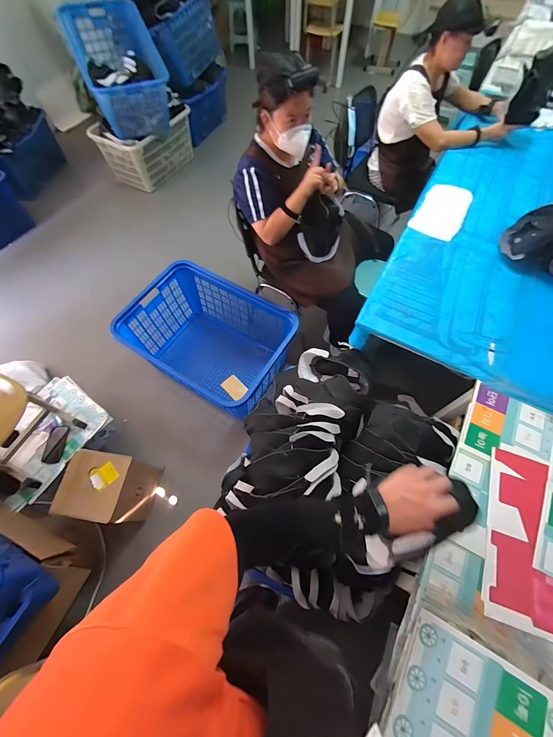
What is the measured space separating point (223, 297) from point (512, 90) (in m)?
1.66

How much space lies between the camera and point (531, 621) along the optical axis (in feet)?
2.17

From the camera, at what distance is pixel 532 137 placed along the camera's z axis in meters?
1.56

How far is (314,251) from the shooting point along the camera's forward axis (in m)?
1.34

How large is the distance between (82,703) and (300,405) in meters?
0.89

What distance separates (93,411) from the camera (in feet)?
4.75

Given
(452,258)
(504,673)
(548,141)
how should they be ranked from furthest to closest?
(548,141) > (452,258) > (504,673)

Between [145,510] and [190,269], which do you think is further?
[190,269]

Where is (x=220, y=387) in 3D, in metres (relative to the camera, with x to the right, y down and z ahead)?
(-0.329, 0.111, 1.746)

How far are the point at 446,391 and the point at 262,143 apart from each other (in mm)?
1663

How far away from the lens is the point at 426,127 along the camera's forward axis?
59.46 inches

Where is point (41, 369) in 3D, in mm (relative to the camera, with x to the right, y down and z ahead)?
(-1380, 8, 1730)

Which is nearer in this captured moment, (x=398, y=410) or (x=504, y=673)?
(x=504, y=673)

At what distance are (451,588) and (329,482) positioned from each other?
1.159ft

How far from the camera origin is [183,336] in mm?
1878

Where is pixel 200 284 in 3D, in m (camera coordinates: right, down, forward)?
(-0.451, -0.501, 1.748)

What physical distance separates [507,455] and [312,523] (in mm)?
578

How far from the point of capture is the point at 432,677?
61.6 cm

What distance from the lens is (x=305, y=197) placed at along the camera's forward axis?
119.4 cm

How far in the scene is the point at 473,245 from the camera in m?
1.20

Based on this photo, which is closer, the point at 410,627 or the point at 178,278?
the point at 410,627

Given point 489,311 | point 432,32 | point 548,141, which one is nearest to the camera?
point 489,311

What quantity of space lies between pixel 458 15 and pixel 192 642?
231.4 cm
